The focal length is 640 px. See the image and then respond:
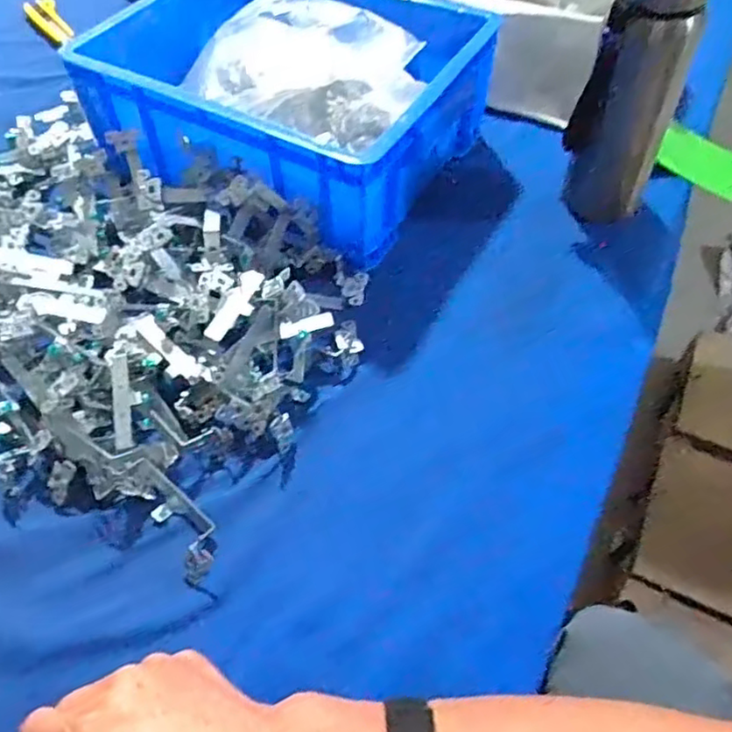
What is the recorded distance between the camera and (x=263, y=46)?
60.8 centimetres

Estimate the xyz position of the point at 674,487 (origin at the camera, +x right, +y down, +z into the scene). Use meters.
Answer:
(0.571, 0.224, 1.211)

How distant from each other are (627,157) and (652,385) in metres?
0.684

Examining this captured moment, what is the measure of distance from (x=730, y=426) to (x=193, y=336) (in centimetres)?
106.0

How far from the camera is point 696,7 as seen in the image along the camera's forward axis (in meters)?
0.467

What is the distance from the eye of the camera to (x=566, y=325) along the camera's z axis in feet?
1.904

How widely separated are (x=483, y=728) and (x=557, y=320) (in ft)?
1.209

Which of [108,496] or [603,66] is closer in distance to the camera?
[108,496]

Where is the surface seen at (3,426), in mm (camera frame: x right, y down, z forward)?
(-274, 46, 481)

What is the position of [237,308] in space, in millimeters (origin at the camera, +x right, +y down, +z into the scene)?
(-98, -44, 485)

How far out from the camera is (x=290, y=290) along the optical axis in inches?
20.01

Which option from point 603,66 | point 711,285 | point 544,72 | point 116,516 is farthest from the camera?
point 711,285

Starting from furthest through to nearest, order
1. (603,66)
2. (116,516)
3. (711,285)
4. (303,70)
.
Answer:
(711,285) → (303,70) → (603,66) → (116,516)

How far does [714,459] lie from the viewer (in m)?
1.173

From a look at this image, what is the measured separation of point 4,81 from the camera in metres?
0.805

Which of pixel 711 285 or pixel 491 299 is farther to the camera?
pixel 711 285

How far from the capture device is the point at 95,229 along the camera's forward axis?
593 millimetres

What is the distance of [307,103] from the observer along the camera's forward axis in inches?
22.96

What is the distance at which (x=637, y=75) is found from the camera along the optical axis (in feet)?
1.679

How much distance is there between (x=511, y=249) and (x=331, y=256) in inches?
7.11

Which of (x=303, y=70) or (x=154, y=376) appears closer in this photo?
(x=154, y=376)

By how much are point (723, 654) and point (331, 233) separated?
35.63 inches

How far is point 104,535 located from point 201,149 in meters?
0.338
